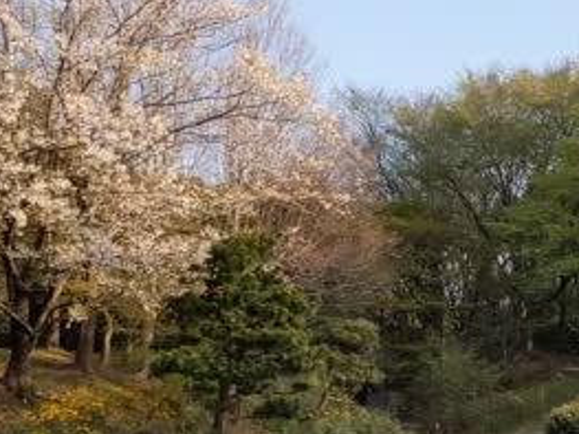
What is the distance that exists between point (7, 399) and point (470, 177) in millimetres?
16406

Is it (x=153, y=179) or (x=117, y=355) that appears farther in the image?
(x=117, y=355)

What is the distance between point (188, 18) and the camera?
16.6 metres

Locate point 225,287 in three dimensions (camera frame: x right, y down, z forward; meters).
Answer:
(-0.76, 0.85, 14.30)

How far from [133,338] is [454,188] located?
10.9 metres

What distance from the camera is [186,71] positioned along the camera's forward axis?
56.4ft

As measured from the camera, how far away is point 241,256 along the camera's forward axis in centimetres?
1435

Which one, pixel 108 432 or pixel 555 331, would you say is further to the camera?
pixel 555 331

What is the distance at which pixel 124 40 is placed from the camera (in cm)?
1612

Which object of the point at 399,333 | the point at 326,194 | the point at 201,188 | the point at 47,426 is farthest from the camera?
the point at 399,333

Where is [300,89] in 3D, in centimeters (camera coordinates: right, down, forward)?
(16, -182, 1686)

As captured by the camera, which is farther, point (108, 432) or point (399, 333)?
point (399, 333)

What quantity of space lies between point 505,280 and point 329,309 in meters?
7.81

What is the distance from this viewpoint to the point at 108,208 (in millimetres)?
15786

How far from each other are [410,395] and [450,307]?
448 centimetres

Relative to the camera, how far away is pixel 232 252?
47.1 feet

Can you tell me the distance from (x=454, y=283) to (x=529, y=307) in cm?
215

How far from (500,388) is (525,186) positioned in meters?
6.48

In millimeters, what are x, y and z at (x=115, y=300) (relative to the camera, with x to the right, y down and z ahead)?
(-2582, 1254, 17934)

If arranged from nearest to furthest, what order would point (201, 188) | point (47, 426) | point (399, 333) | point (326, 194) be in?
point (47, 426), point (201, 188), point (326, 194), point (399, 333)

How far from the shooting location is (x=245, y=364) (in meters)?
14.2

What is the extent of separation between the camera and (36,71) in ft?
51.7

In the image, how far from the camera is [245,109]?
1691 centimetres
